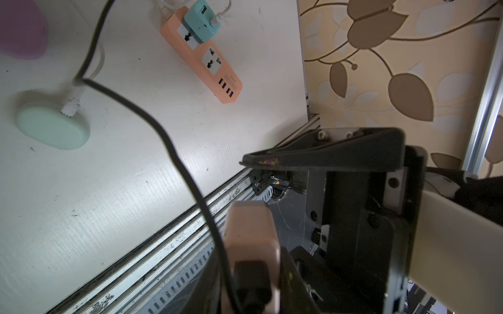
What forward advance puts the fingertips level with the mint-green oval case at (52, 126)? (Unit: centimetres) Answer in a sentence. The approach-axis offset between the TCP and the mint-green oval case at (52, 126) is 12.6 centimetres.
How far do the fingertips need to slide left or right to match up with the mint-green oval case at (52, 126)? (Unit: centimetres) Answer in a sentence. I need to move sideways to line up with the mint-green oval case at (52, 126), and the move is 22.1 centimetres to the left.
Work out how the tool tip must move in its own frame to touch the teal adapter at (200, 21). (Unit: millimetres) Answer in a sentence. It's 72 millimetres to the left, 136 millimetres up and 243 millimetres forward in the gripper's frame.
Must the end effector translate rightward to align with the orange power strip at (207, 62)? No.
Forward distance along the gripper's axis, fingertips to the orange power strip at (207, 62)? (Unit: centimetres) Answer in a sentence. For the fingertips to be even with the orange power strip at (207, 62), the arm must advance 28.1 centimetres.
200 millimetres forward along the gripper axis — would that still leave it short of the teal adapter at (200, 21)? Yes.
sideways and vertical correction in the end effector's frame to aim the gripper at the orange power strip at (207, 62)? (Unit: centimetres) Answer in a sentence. Move the gripper 7.5 centimetres to the left and 8.7 centimetres up.
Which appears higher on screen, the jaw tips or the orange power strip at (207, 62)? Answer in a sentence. The orange power strip at (207, 62) is higher in the photo.
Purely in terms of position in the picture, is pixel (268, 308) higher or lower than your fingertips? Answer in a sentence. In the picture, pixel (268, 308) appears lower than the fingertips.
